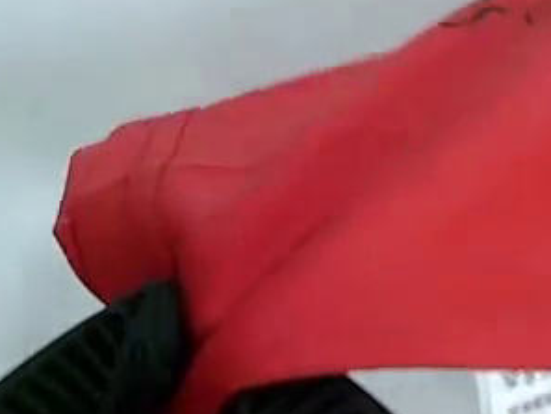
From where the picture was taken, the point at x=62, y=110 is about 9.5 inches away.
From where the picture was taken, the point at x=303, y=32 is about 9.2 inches away.
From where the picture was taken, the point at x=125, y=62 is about 9.4 inches away.
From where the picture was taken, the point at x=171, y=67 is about 9.4 inches away.
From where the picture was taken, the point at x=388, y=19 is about 9.0 inches away.
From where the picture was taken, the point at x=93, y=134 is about 9.6 inches away.
